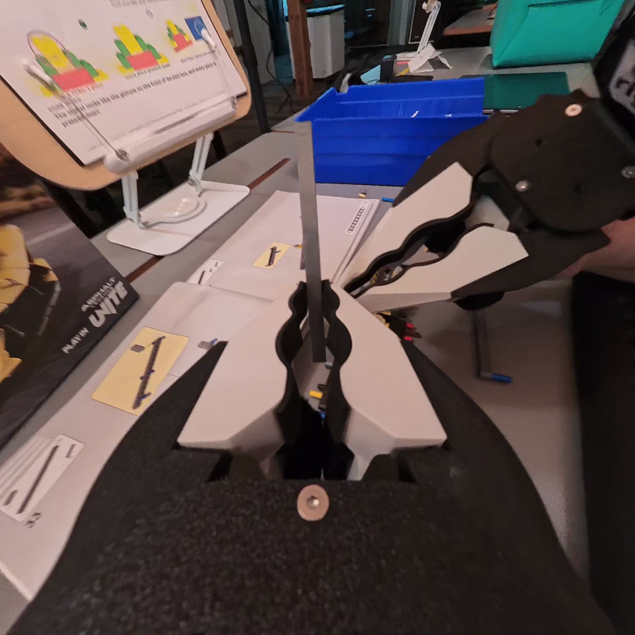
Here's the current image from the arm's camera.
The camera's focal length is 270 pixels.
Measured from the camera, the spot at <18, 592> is 0.172 meters away.
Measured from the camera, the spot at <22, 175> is 0.228 meters away.
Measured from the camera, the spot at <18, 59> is 0.246 meters away.
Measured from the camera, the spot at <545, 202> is 0.130 meters away.
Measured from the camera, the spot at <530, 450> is 0.190 meters away.
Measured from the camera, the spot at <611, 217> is 0.122 meters away.
